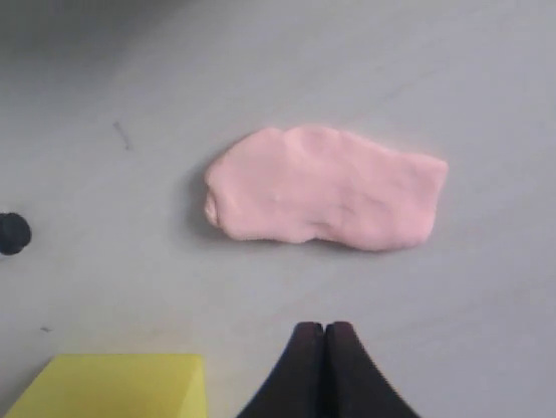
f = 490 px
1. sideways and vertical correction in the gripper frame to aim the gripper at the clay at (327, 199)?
right 0.002 metres; up 0.021 metres
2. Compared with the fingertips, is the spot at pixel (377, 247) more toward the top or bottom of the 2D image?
top
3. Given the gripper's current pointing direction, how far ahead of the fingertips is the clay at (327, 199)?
~0.063 metres
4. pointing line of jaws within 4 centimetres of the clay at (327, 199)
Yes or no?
yes
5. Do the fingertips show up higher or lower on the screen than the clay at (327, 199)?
lower
